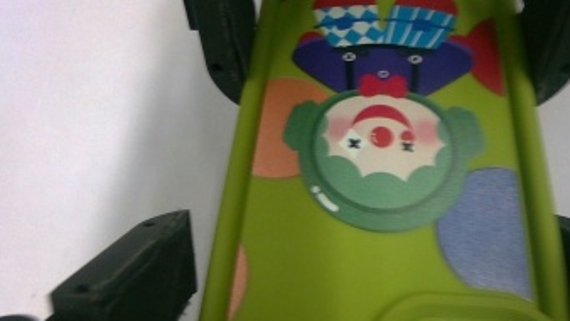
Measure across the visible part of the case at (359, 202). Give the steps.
True size: about 6.6 cm
Edge pixels: (221, 202), (552, 202)
Size in pixels = 552 - 221 = 331 px
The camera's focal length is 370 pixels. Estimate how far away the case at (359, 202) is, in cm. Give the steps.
Depth = focal length * true size / size in pixels = 370 * 6.6 / 331 = 7.4 cm
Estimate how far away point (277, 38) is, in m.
0.101
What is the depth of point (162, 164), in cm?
17.8
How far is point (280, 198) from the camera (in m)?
0.080
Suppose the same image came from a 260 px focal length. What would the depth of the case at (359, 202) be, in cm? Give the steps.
Depth = focal length * true size / size in pixels = 260 * 6.6 / 331 = 5.2 cm
